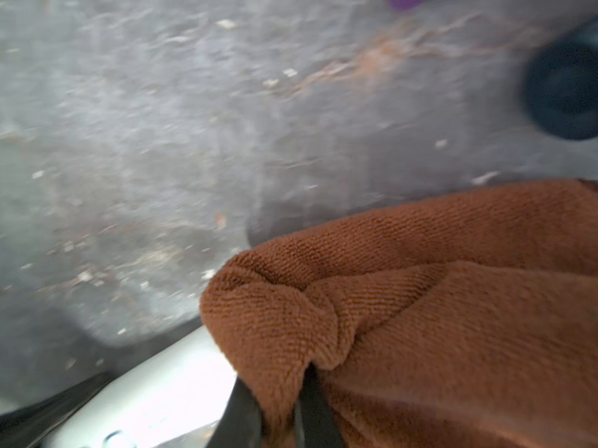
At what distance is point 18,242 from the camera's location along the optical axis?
10.9 cm

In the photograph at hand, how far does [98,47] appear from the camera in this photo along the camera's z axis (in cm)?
8.8

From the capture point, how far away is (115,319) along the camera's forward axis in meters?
0.118

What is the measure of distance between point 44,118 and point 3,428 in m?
0.122

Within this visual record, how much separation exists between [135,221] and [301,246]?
7.5 centimetres

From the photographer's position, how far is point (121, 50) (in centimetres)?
8.8

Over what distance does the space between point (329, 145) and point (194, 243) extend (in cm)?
6.8

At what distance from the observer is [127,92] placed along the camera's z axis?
0.092m

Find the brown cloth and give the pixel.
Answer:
(445,310)

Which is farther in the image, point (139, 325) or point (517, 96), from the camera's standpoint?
point (139, 325)

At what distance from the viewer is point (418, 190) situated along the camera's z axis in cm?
9.9

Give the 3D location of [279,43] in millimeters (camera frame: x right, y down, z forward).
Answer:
(-7, -60, 87)

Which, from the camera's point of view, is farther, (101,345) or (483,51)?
(101,345)

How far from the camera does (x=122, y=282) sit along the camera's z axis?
0.112 m

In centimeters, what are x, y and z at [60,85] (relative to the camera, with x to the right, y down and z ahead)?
(-9.7, -5.3, 9.2)

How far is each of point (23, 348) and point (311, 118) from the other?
188 millimetres

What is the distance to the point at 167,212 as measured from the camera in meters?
0.103

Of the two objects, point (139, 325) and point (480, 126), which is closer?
point (480, 126)
